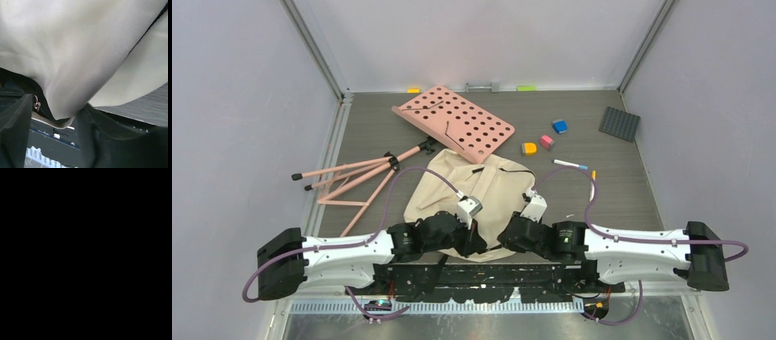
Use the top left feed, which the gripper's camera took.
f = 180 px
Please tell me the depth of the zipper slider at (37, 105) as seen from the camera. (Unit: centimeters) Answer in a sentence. The distance from the camera to the zipper slider at (37, 105) is 18.4 cm.
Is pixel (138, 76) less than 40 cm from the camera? yes
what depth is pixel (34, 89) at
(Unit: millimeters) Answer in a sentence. The camera is separated from pixel (34, 89) by 194 mm.
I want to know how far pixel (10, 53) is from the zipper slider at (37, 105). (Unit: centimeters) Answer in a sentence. Measured in 3D, the distance from pixel (10, 53) to the zipper slider at (37, 105) is 6.4 cm.
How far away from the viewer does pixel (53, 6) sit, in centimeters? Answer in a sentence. The z-distance from the camera to pixel (53, 6) is 14.0 cm.
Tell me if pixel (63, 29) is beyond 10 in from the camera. no
